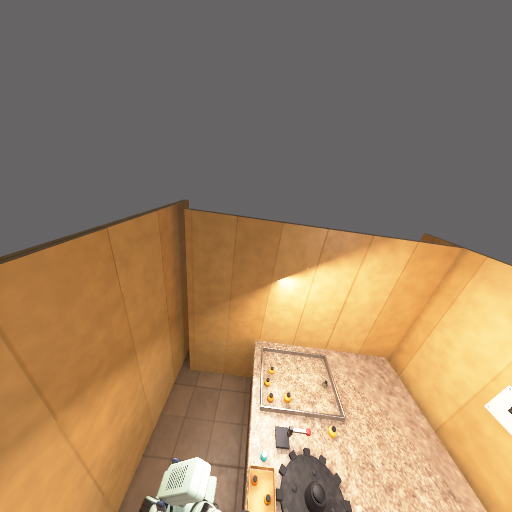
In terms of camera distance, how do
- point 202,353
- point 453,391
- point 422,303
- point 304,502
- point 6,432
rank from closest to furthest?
point 6,432 → point 304,502 → point 453,391 → point 422,303 → point 202,353

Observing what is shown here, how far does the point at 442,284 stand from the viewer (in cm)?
193.1

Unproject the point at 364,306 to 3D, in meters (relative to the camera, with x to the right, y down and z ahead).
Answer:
(1.280, 0.596, 2.120)

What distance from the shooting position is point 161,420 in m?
2.184

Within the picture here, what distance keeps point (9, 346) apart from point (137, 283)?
0.742 meters

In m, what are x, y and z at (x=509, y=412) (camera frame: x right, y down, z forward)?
(1.881, 1.161, 1.334)

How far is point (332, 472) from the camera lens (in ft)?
4.491

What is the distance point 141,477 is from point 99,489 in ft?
2.211

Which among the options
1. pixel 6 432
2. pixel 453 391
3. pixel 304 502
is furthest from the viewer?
pixel 453 391

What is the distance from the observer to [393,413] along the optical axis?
178.8cm

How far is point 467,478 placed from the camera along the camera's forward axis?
1521mm

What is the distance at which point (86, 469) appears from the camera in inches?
45.71

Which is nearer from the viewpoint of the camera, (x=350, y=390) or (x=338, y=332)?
(x=350, y=390)

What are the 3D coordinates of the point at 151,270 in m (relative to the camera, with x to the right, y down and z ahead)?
(-0.926, 0.128, 1.593)

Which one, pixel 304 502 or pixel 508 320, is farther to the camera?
pixel 508 320

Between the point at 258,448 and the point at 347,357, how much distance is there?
1461 mm

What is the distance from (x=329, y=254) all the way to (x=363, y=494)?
1821mm

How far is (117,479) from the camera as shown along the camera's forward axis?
4.980 ft

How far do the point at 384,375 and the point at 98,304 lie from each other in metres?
2.925

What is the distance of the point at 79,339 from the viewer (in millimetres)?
982

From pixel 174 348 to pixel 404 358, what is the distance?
295.7 cm

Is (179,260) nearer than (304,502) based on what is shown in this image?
No

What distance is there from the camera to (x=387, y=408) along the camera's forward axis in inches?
71.74
